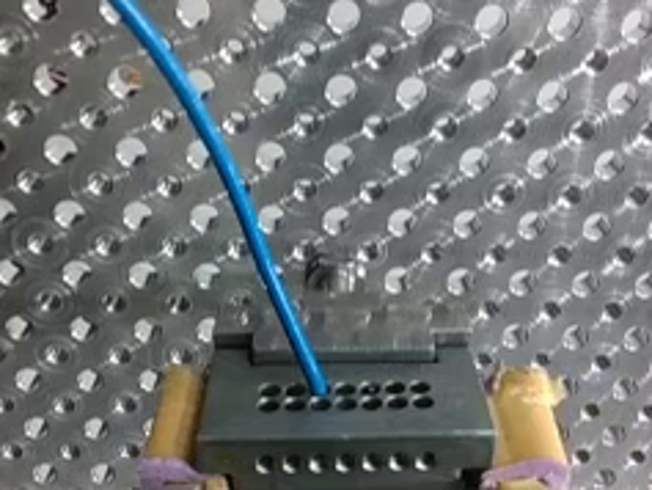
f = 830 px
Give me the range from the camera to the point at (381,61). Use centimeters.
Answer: Roughly 23.2 centimeters.
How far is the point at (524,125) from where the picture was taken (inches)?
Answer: Roughly 9.5 inches.
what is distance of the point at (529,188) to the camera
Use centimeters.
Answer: Roughly 24.8 centimeters.
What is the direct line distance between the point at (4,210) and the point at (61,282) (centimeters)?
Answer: Roughly 2.8 centimeters.
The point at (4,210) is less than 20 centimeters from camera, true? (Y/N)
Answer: N.
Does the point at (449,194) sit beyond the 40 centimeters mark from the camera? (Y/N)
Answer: N.
